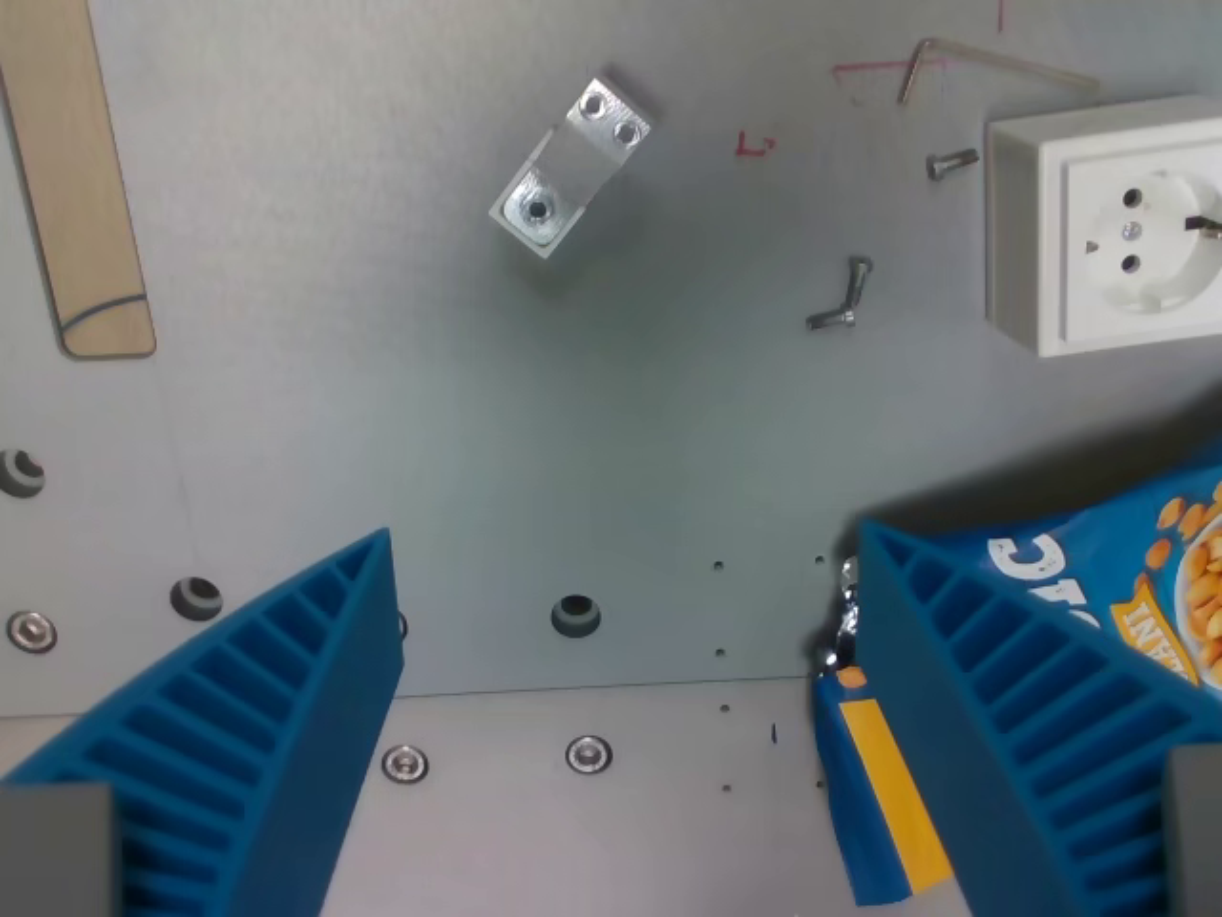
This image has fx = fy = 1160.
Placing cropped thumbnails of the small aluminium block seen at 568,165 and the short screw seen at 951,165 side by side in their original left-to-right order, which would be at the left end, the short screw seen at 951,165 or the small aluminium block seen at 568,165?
the small aluminium block
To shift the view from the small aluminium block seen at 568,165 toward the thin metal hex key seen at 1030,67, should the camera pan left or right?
right
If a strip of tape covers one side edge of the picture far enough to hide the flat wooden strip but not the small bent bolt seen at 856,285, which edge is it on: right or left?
left
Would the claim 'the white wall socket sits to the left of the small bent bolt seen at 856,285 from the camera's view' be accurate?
no
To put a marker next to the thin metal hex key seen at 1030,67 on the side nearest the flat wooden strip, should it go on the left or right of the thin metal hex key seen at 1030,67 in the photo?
left
